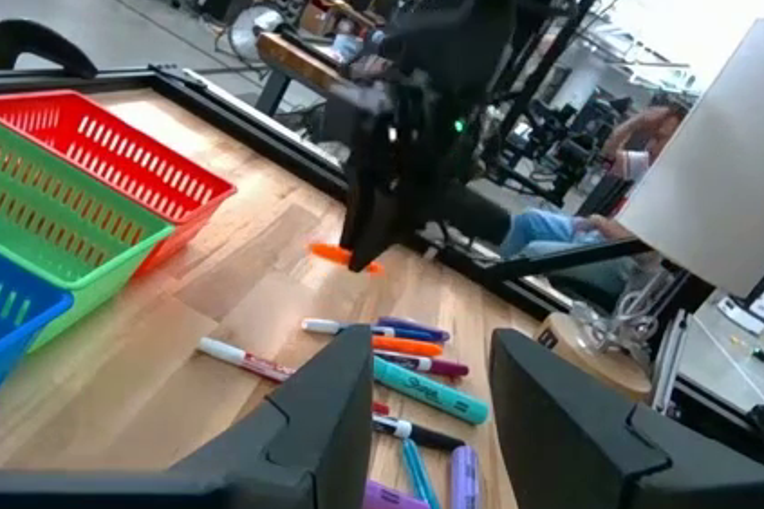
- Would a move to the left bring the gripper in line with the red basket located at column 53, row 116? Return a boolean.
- true
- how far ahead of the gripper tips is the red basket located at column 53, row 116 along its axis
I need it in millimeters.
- Estimated 356 millimeters.
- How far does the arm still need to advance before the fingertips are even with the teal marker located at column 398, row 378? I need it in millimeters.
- Around 292 millimeters to go.
